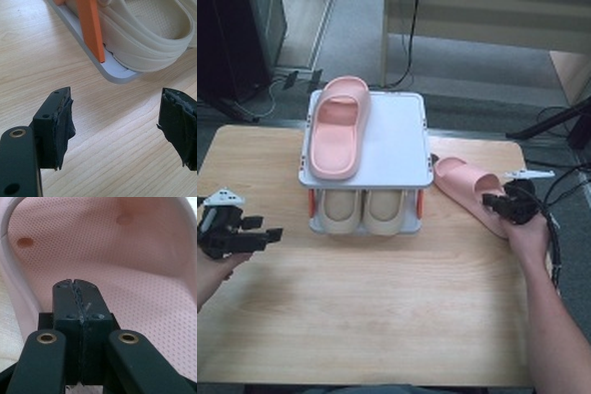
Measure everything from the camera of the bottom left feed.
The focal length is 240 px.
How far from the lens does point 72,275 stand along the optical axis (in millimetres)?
156

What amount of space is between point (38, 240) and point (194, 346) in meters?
0.116

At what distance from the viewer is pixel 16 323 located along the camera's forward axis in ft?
0.469

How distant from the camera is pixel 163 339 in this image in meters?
0.120

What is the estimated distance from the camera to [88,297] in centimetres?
9.3

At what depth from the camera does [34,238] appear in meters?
0.168

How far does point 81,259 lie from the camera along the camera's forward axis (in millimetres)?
162

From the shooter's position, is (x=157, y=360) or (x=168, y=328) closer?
(x=157, y=360)

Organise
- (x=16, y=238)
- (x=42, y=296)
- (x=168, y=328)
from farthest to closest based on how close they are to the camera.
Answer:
(x=16, y=238), (x=42, y=296), (x=168, y=328)

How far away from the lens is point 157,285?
153 millimetres

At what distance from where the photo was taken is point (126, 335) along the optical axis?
0.078 m

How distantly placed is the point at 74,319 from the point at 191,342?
0.206 ft

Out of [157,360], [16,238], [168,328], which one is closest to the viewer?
[157,360]

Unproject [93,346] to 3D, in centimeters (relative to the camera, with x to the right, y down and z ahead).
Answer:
(-0.2, 1.7, 8.0)

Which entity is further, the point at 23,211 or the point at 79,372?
the point at 23,211

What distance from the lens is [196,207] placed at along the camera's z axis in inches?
7.49

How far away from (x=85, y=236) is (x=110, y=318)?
10.1 cm

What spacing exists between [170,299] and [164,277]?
0.021m

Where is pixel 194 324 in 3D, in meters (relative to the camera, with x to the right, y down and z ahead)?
(0.044, 0.014, 0.124)

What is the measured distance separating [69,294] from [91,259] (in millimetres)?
72

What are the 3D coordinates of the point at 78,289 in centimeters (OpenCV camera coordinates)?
(-0.9, -0.3, 10.0)

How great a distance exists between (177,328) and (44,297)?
7.4cm

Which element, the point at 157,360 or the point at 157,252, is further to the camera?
the point at 157,252
